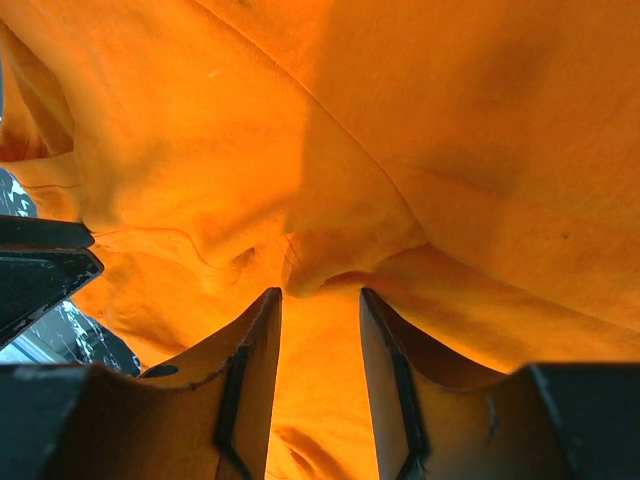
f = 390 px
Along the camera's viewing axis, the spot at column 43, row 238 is 18 centimetres out.
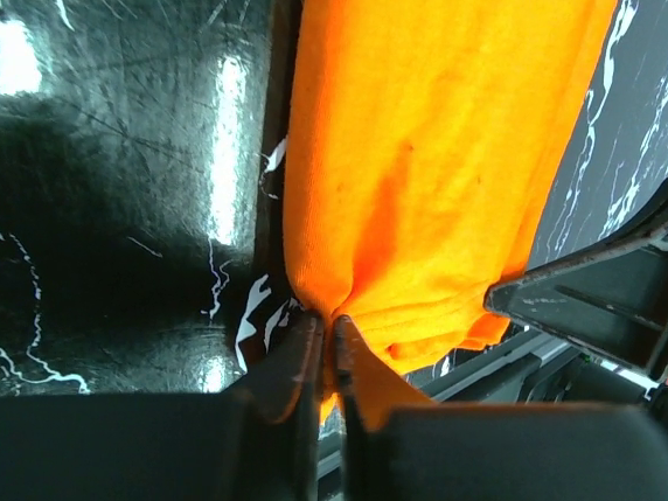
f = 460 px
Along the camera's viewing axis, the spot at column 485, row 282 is 22 centimetres out.
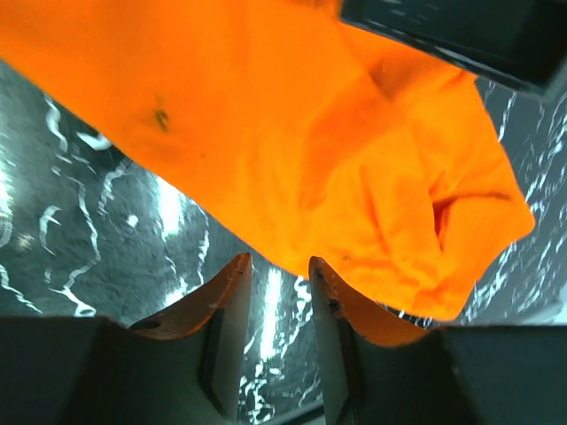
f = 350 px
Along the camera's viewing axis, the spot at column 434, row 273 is 35 centimetres out.
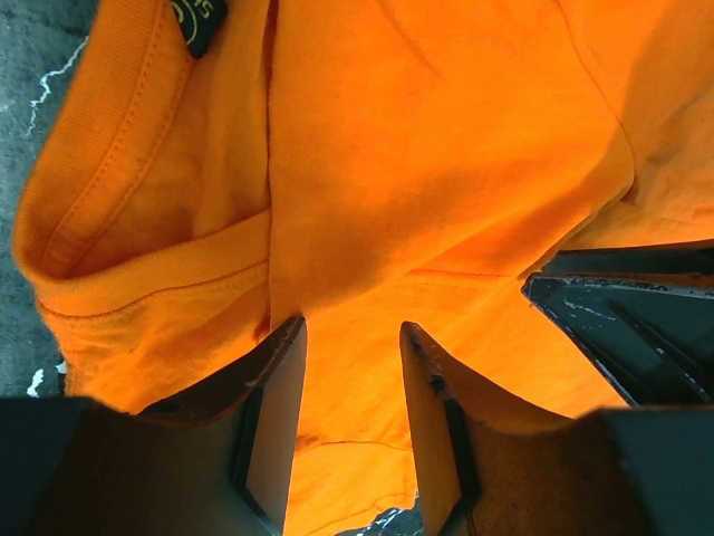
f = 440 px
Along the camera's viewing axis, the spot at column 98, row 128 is 11 centimetres out.
